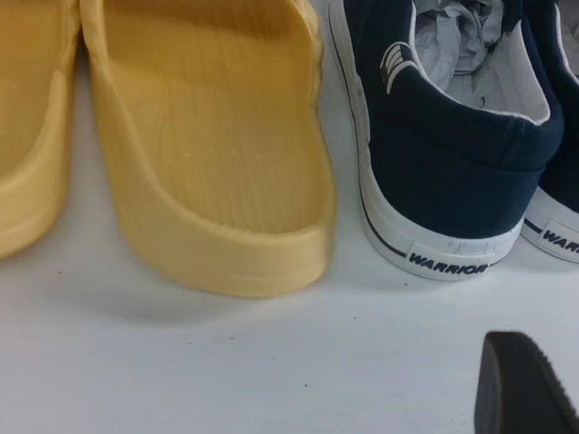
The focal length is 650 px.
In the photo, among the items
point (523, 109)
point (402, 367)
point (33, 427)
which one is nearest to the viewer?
point (33, 427)

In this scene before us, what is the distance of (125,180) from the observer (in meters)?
0.23

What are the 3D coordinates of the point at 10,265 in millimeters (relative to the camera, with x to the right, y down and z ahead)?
(-93, 16, 226)

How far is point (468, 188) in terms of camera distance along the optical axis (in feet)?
0.73

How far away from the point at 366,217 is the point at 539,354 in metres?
0.17

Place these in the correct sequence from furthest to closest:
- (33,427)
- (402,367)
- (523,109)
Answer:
1. (523,109)
2. (402,367)
3. (33,427)

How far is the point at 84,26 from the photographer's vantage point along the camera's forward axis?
0.865 ft

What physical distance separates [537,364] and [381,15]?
0.20 m

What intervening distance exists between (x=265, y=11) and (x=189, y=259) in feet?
0.47

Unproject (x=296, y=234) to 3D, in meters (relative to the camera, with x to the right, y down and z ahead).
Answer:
(0.002, 0.006, 0.220)

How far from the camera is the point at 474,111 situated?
0.692ft

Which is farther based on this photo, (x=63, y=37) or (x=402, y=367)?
(x=63, y=37)

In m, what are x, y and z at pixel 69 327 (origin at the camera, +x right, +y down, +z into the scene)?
(-0.070, 0.035, 0.215)

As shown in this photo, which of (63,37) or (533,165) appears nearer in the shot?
(533,165)

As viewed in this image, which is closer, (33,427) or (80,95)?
(33,427)

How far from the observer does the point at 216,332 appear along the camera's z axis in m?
0.22

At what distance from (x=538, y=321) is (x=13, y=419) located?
0.613 ft

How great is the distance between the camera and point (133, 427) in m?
0.20

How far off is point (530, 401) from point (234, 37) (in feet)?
0.84

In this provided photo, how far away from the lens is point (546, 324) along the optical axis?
25.1cm

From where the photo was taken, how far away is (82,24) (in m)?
0.28

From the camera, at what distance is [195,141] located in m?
0.27

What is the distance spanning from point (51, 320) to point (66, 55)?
109 millimetres
